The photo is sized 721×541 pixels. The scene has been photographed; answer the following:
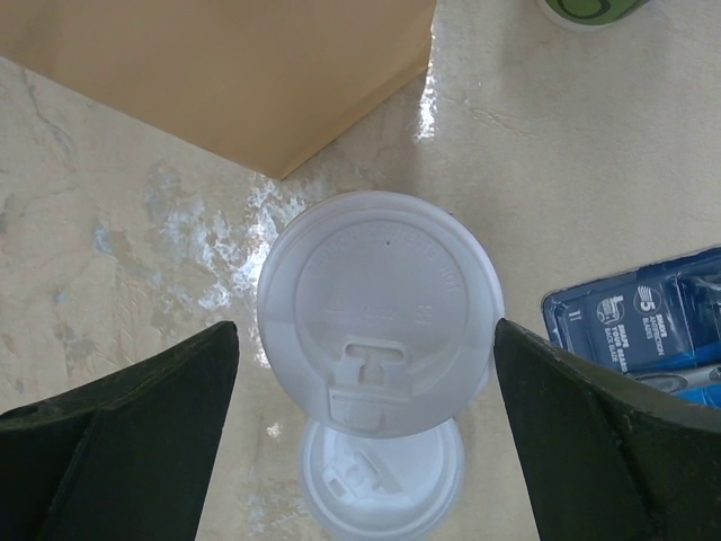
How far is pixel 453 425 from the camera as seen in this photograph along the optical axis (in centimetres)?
25.4

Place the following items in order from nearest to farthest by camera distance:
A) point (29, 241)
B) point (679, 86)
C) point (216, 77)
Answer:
point (216, 77)
point (679, 86)
point (29, 241)

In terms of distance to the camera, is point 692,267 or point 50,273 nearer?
point 692,267

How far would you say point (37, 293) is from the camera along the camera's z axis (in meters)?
0.286

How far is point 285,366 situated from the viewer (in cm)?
15.2

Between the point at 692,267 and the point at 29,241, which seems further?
the point at 29,241

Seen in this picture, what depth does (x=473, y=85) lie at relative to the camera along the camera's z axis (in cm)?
25.4

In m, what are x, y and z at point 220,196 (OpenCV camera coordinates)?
(-0.092, -0.050, 0.272)

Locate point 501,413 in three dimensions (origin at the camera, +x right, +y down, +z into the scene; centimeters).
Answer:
(8.1, 8.3, 26.9)

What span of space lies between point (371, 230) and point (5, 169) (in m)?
0.275

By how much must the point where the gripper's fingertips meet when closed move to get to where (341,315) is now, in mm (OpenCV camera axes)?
(-8, -5, 0)

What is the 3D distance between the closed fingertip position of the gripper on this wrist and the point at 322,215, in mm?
41

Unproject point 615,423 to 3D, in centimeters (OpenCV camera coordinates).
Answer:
(4.2, 2.5, 7.5)

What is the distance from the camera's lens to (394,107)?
0.259 m

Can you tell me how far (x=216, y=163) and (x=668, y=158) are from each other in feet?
0.868

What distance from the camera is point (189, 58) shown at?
12.5 centimetres

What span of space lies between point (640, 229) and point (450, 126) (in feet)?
0.410

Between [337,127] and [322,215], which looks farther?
[337,127]

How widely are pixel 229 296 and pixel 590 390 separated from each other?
231mm

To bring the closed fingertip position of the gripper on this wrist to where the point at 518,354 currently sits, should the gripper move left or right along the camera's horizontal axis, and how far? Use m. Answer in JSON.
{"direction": "right", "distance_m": 0.043}

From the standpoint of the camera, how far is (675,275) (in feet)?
0.827

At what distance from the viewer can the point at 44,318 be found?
0.287 metres

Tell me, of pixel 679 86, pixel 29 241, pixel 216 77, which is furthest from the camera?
pixel 29 241

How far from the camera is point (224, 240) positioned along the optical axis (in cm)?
27.4

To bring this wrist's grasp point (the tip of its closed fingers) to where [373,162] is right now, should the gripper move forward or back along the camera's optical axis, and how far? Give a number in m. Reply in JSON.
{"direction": "forward", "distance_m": 0.113}

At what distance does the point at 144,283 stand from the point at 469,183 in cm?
21.1

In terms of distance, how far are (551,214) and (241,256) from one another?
18.7 centimetres
